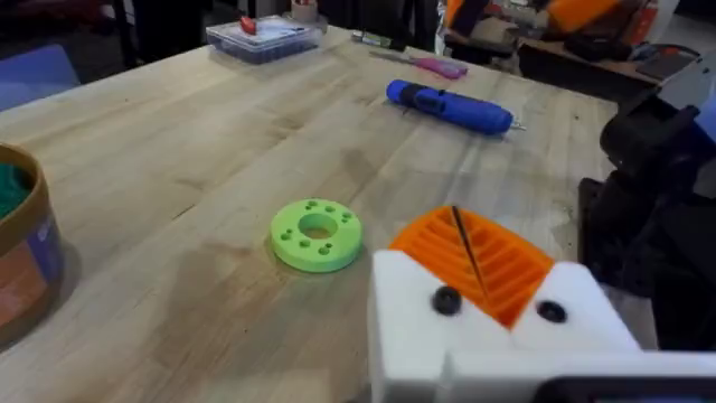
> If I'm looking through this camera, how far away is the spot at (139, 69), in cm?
Approximately 66.6 cm.
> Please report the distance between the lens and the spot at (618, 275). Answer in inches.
Around 15.8 in.
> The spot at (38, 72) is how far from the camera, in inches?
About 52.9 in from the camera.
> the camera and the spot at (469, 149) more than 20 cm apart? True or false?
true
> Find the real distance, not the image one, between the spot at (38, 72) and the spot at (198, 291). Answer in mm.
Roughly 1452 mm in a straight line.
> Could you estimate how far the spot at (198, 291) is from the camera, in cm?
I'd say 33.7 cm.
